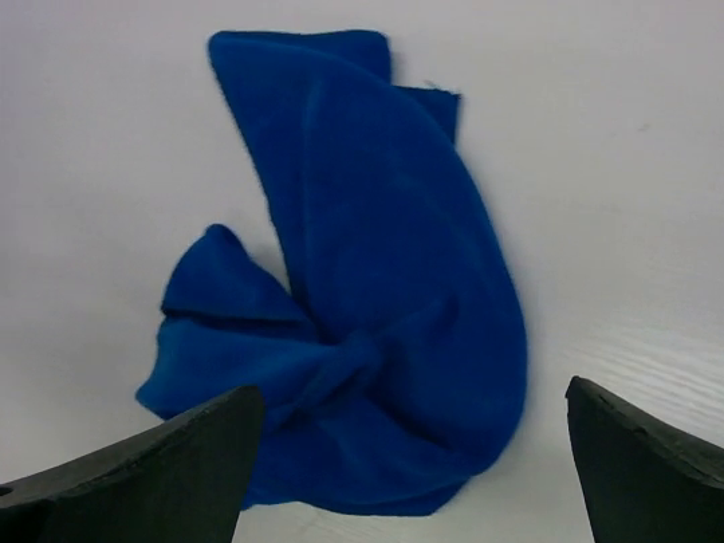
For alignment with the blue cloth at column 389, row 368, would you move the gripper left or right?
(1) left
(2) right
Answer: 1
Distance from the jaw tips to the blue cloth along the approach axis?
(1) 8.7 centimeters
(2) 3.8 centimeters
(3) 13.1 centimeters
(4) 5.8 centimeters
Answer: 1
